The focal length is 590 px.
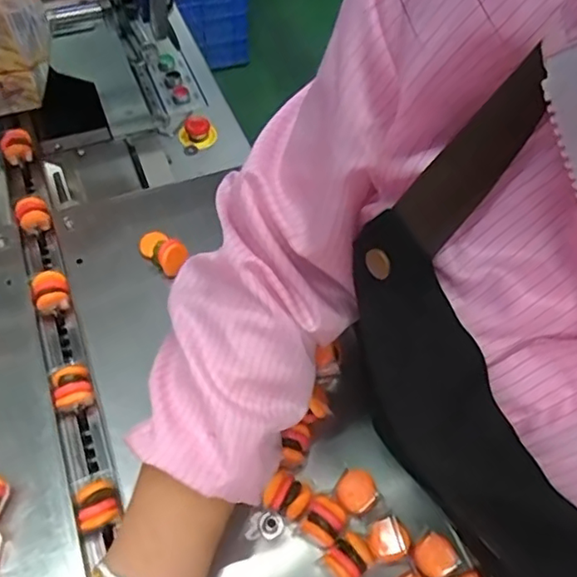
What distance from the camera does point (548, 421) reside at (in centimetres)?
24.4

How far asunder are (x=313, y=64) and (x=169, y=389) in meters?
2.220

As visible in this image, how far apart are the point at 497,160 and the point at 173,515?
0.839ft

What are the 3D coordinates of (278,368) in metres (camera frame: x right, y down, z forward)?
(-0.006, 0.048, 0.354)

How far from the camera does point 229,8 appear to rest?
5.542ft

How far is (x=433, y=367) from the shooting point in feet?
0.893

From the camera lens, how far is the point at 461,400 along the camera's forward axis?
0.862ft

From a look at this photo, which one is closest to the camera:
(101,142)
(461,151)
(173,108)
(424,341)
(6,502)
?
(461,151)

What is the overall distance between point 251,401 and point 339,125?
0.170m

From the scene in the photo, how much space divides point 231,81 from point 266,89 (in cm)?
23.7

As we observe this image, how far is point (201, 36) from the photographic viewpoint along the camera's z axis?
1.838 metres

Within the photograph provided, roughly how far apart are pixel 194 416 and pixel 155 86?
762 mm

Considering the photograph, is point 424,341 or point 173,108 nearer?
point 424,341

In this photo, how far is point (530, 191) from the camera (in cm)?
24.1

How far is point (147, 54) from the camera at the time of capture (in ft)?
3.338

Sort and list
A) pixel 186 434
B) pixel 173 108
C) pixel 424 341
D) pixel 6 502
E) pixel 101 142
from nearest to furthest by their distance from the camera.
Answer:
1. pixel 424 341
2. pixel 186 434
3. pixel 6 502
4. pixel 101 142
5. pixel 173 108

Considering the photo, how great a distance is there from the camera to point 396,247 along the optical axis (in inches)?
10.65

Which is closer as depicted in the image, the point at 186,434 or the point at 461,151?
the point at 461,151

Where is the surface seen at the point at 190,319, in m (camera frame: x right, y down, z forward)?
(-0.059, 0.019, 0.356)

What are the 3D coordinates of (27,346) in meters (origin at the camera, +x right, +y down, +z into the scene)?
(-0.372, 0.083, 0.838)

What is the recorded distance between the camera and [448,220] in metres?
0.252

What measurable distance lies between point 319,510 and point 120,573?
153 millimetres

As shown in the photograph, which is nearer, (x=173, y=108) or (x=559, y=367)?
(x=559, y=367)
